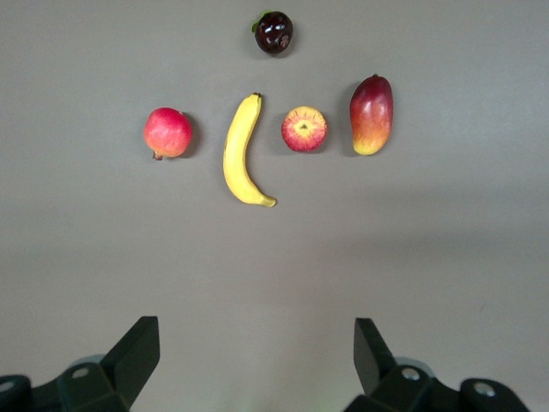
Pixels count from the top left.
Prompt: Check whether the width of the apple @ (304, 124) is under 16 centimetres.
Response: Yes

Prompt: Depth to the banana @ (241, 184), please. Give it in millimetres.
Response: 564 millimetres or so.

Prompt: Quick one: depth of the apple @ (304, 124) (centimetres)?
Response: Looks like 51 centimetres.

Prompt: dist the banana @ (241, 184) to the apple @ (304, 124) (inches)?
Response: approx 6 inches

